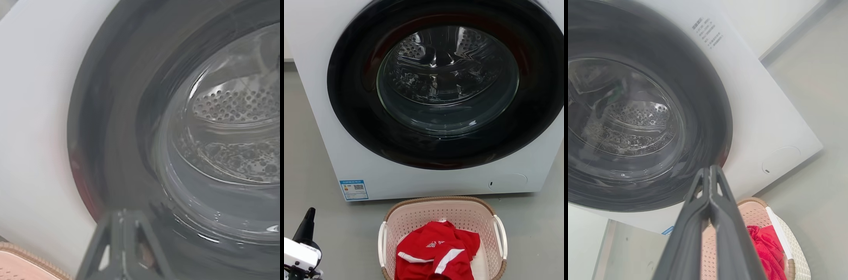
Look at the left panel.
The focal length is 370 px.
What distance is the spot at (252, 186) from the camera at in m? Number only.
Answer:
0.478
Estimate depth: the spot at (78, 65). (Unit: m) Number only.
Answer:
0.389
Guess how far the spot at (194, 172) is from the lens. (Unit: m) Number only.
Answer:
0.471
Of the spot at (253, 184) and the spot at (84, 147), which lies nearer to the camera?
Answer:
spot at (84, 147)
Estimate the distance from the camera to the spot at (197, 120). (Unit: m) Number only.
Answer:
0.426
